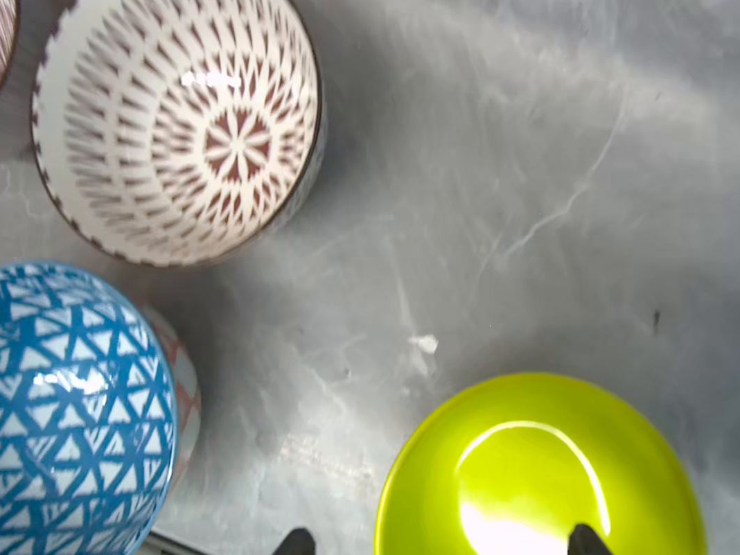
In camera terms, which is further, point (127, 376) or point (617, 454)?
point (127, 376)

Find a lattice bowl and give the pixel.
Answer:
[175, 104]

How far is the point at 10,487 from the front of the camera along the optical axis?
0.226 metres

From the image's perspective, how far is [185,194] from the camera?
9.42 inches

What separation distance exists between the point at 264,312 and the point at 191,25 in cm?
12.6

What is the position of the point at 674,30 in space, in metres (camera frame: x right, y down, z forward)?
(0.143, -0.109, 0.201)

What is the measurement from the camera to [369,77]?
236 millimetres

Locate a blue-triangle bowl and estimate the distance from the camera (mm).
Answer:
(29, 427), 237 mm

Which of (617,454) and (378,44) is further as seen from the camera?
(378,44)

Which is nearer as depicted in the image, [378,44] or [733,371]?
[733,371]

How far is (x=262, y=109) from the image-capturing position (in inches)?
9.27

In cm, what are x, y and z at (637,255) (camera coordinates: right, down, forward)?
(12.3, -1.0, 19.8)

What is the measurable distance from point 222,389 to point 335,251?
0.083 metres

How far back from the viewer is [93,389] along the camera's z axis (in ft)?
0.799

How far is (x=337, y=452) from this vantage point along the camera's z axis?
0.224 m

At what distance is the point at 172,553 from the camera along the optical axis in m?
0.240

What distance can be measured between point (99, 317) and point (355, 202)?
0.408ft

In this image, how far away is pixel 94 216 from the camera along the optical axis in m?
0.208

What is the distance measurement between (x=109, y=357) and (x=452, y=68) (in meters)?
0.208
